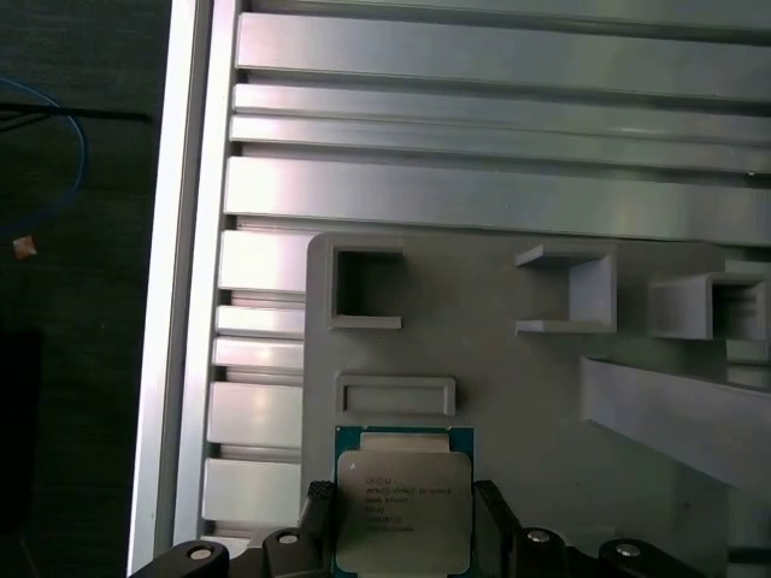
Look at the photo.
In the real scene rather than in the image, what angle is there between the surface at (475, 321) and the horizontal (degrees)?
0
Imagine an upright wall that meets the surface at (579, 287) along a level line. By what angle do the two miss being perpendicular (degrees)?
89
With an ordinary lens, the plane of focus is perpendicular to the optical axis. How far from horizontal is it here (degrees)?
3
